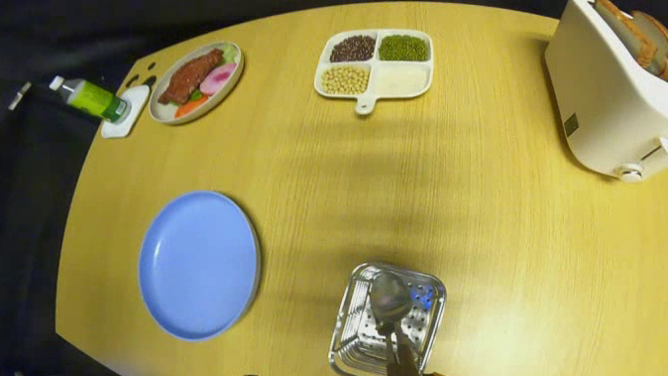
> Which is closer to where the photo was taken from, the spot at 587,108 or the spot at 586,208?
The spot at 587,108
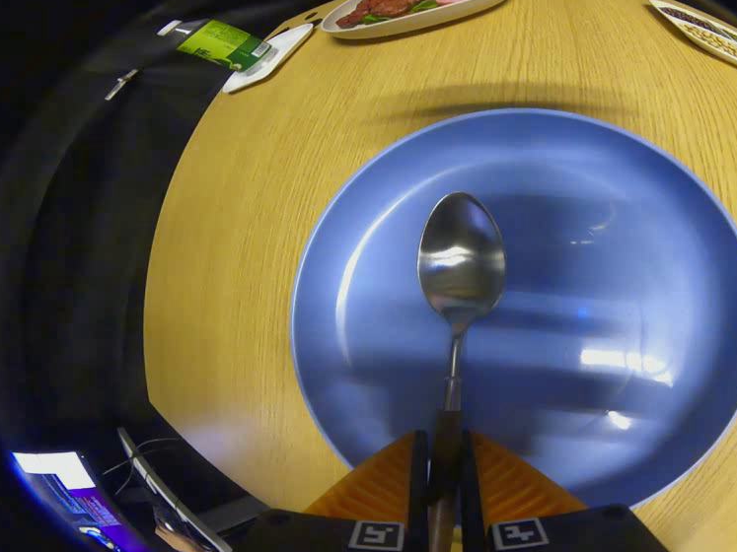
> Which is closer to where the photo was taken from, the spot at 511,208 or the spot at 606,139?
The spot at 606,139
